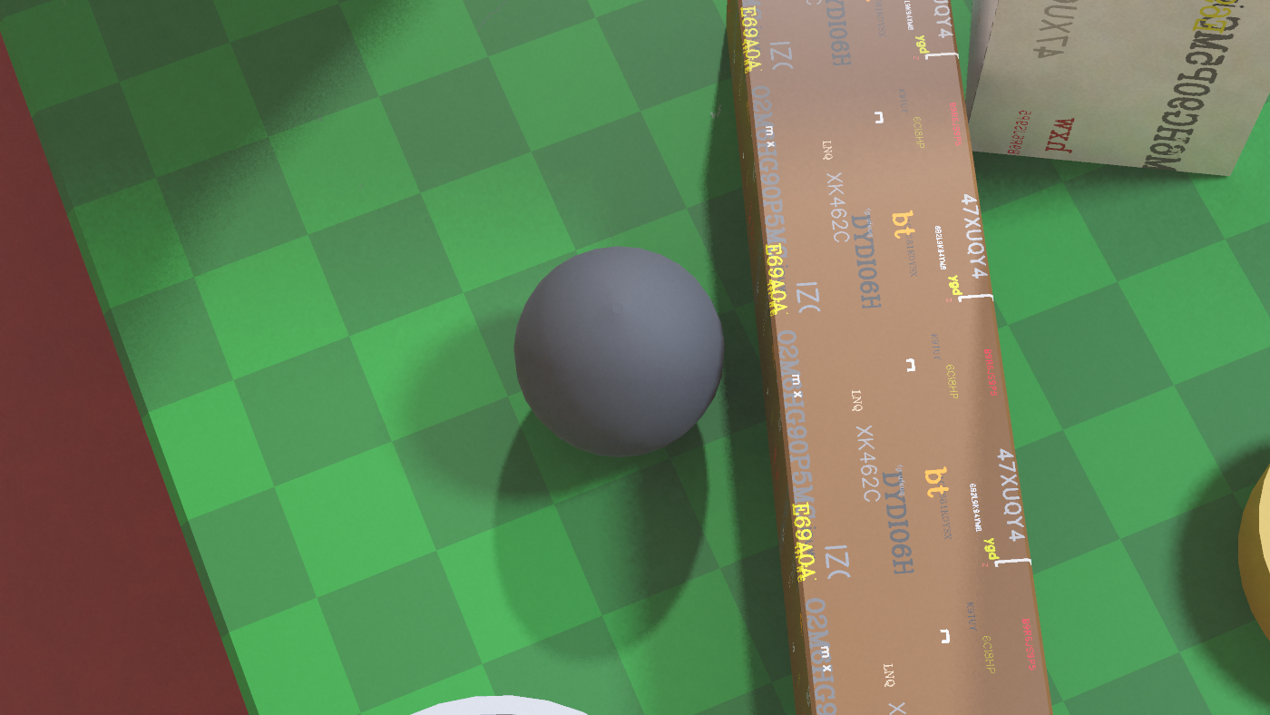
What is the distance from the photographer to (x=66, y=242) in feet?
4.334

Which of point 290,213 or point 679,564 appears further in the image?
point 290,213

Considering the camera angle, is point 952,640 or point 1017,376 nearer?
point 952,640

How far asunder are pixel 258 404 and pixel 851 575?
0.447 ft

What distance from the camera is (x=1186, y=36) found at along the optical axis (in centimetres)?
48.4

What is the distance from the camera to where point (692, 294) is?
486 mm

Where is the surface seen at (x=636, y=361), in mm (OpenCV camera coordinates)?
(0, 1, 475)

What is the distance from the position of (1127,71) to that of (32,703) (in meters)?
0.858

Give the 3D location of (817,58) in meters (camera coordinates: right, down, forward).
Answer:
(0.038, -0.062, 0.503)

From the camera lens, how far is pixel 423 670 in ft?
1.615

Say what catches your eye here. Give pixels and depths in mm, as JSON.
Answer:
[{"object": "ball", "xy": [619, 351], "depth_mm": 475}]

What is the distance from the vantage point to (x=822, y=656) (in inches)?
17.84

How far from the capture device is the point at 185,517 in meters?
0.506

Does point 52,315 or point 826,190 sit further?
point 52,315

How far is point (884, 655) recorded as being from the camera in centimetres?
45.3

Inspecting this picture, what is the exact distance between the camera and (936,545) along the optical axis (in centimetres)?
46.1

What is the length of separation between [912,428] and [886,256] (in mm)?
37

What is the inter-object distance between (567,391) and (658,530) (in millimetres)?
42
